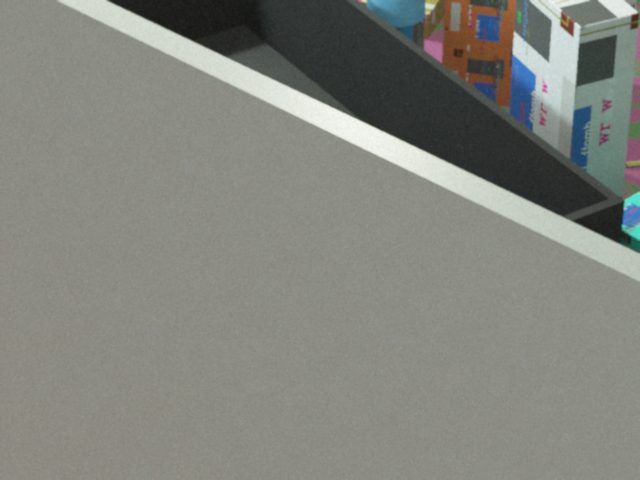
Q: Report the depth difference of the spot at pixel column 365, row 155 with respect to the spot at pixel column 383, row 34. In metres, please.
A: -0.84
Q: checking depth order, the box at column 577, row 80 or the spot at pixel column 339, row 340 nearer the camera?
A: spot at pixel column 339, row 340
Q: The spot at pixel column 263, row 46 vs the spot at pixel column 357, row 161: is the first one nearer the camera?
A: Nope.
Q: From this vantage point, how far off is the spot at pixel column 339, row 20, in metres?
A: 2.19
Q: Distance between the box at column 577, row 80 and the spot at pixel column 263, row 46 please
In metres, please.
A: 0.43
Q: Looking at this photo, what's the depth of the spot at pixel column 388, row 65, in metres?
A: 2.14
